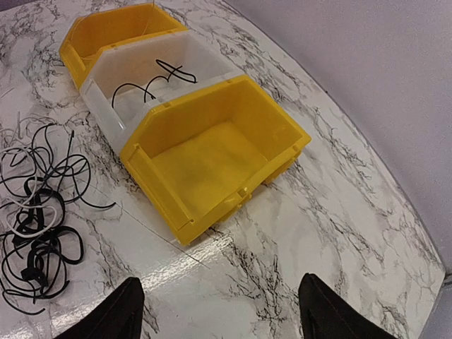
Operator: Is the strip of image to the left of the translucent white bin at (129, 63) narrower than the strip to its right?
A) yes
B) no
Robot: A)
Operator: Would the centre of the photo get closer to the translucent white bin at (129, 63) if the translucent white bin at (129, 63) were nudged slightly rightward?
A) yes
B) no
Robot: A)
